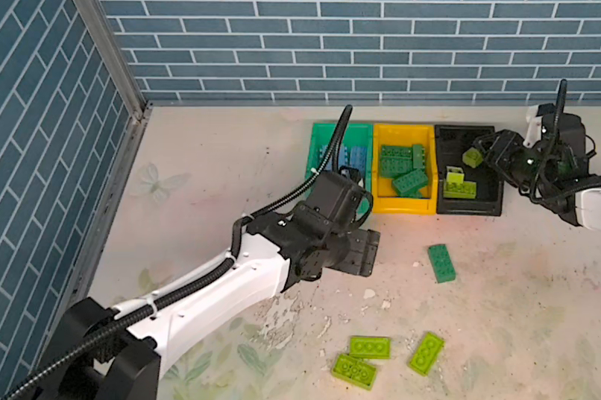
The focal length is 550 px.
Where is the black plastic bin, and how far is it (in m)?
(455, 141), 1.156 m
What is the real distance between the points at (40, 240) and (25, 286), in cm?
8.0
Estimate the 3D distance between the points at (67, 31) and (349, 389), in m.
0.806
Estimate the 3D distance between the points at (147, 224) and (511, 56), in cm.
81.8
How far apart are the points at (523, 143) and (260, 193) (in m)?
0.511
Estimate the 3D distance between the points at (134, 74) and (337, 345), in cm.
74.9
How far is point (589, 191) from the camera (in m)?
0.719
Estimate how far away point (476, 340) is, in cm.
90.0
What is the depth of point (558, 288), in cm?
95.8
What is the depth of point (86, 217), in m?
1.075
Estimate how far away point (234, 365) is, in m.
0.868
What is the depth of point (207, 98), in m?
1.267
